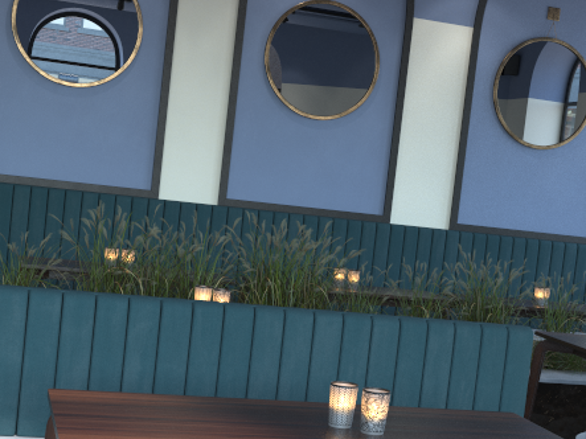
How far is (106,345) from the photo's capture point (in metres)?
4.04

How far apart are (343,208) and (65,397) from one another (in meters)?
5.54

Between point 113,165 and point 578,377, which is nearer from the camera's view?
point 578,377

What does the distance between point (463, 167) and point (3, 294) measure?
17.8 feet

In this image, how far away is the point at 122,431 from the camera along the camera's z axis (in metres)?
2.91

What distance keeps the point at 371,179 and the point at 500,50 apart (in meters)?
1.41

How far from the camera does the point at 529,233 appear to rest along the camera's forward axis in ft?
29.6

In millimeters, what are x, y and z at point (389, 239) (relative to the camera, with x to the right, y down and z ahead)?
(719, 153, 8696)

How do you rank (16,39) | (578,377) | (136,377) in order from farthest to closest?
(16,39) → (578,377) → (136,377)

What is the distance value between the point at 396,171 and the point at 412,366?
4.53 meters

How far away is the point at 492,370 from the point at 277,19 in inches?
181

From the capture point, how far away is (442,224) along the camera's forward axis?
29.1ft

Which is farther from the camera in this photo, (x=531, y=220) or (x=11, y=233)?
(x=531, y=220)

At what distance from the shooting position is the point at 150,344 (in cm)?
408

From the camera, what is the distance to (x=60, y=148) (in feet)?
26.7

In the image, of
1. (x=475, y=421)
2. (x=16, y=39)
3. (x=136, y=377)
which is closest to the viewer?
(x=475, y=421)

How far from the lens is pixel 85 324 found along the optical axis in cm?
402

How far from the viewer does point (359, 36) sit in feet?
28.2

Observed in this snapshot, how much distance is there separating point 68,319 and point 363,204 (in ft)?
16.0

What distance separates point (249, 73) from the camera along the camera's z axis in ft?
27.7

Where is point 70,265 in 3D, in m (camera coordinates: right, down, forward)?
(-1.29, 0.27, 6.97)

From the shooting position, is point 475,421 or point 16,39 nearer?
point 475,421

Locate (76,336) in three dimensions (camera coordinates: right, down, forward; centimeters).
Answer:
(-73, 40, 402)
